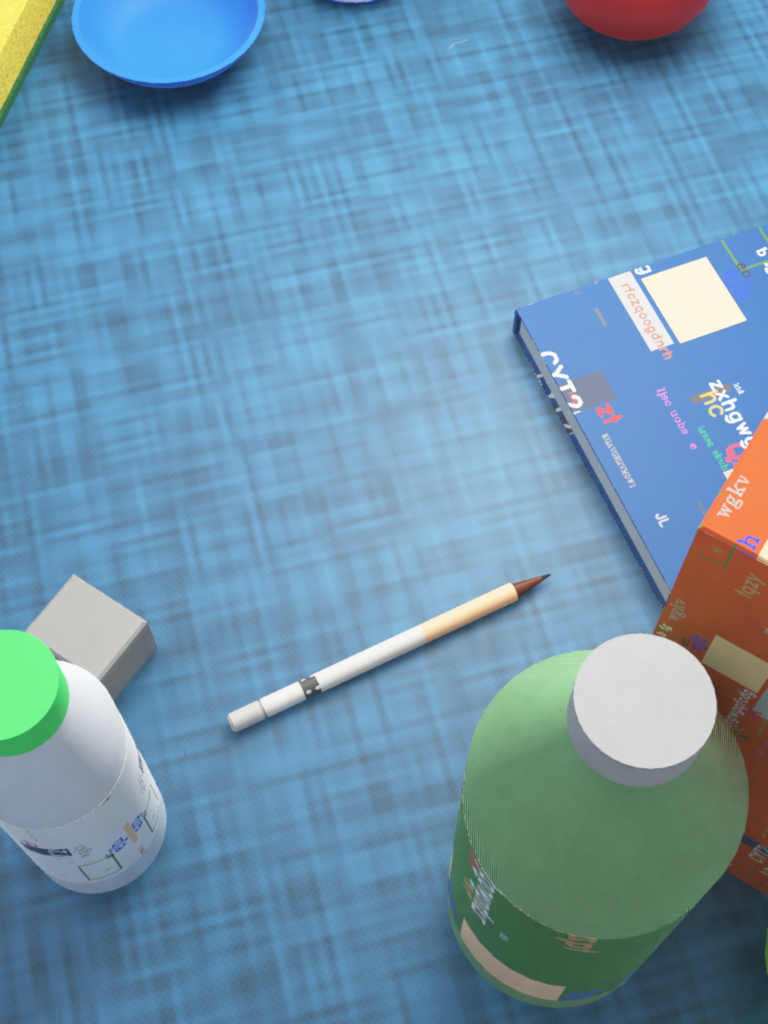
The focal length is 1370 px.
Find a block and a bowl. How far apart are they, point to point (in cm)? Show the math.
Block: pixel (94, 634), depth ≈ 47.5 cm
Bowl: pixel (166, 37), depth ≈ 63.7 cm
Offset across the image ≈ 26.2 cm
Depth offset = 63.7 - 47.5 = 16.2 cm
Straight-line distance = sqrt(offset across the image^2 + depth offset^2) = sqrt(26.2^2 + 16.2^2) = 30.8 cm
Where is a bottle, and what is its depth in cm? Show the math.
Location: (592, 818)
Edges: (461, 799), (739, 843)
Size in pixels = sqrt((739 - 461)^2 + (843 - 799)^2) = 281 px
Real size ≈ 6.8 cm
Depth = focal length * real size / size in pixels = 1370 * 6.8 / 281 = 33.2 cm
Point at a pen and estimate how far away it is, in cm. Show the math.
Location: (379, 654)
Edges: (230, 724), (550, 574)
Size in pixels = sqrt((550 - 230)^2 + (724 - 574)^2) = 353 px
Real size ≈ 12.9 cm
Depth = focal length * real size / size in pixels = 1370 * 12.9 / 353 = 50.1 cm
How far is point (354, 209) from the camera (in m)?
0.594
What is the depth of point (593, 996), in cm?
42.9
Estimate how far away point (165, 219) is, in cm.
59.2
